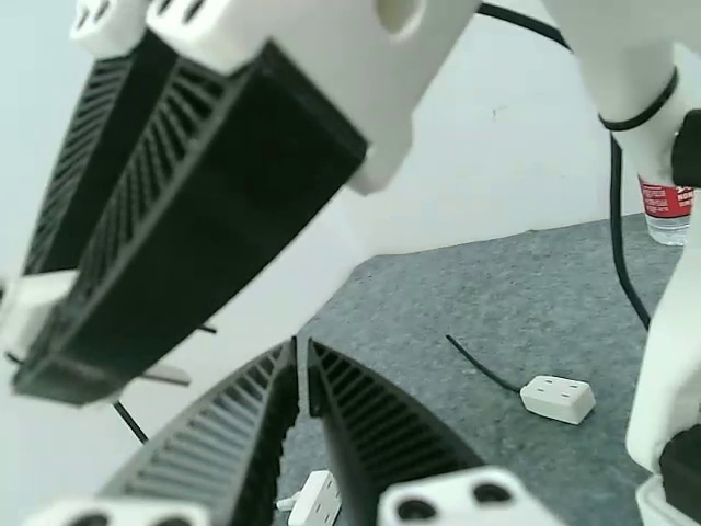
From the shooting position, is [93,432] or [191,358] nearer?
[93,432]

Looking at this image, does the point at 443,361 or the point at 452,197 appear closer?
the point at 443,361

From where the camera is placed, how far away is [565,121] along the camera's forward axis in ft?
2.011

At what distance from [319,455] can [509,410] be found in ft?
0.603

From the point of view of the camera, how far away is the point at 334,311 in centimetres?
76.1

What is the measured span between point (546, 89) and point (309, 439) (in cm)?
49.3

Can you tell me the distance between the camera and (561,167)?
0.643 meters

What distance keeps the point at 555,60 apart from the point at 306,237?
1.410 ft

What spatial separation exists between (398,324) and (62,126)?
17.63 inches

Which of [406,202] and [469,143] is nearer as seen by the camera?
[469,143]

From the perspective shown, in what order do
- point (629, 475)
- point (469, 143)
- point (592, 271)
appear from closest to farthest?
point (629, 475) → point (592, 271) → point (469, 143)

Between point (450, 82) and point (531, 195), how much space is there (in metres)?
0.189

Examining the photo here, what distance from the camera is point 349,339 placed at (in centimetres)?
66.1

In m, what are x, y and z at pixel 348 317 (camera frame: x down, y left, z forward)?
(0.079, -0.001, 0.724)

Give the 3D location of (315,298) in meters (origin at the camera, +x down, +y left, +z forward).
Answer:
(0.056, 0.052, 0.798)

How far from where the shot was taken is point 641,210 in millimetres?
626

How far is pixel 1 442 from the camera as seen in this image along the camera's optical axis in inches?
17.86

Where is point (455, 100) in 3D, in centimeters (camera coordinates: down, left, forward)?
(-22.2, -14.5, 67.2)

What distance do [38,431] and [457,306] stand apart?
1.542ft

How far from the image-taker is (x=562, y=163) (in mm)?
640

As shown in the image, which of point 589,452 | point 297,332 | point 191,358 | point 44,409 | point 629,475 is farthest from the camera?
point 297,332

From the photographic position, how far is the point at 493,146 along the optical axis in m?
0.675

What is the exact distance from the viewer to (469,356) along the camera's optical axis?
1.685 ft
